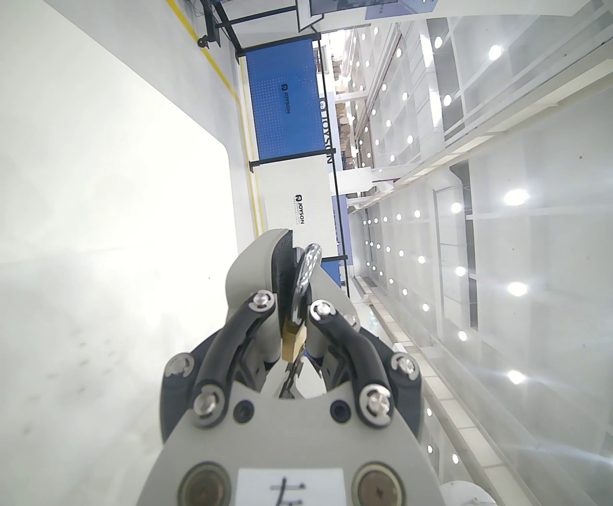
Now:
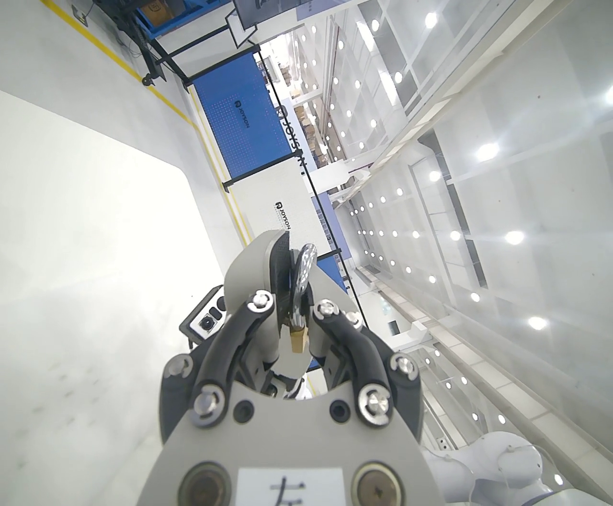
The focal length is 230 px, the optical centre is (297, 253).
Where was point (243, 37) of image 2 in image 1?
[307, 22]
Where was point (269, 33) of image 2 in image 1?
[334, 25]
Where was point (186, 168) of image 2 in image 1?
[218, 139]
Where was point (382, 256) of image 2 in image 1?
[382, 272]
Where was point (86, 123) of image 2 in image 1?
[135, 71]
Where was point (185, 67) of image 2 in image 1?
[241, 38]
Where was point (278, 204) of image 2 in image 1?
[298, 196]
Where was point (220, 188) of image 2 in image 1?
[246, 166]
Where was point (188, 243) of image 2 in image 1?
[219, 222]
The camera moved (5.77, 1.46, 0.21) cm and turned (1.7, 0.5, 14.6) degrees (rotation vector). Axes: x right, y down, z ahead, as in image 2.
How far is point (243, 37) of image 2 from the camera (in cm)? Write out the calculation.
In image 1: (307, 22)
Lens distortion: too large to triangulate
Depth: about 215.2 cm
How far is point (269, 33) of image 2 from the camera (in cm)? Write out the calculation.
In image 1: (334, 25)
Lens distortion: too large to triangulate
Depth: about 259.2 cm
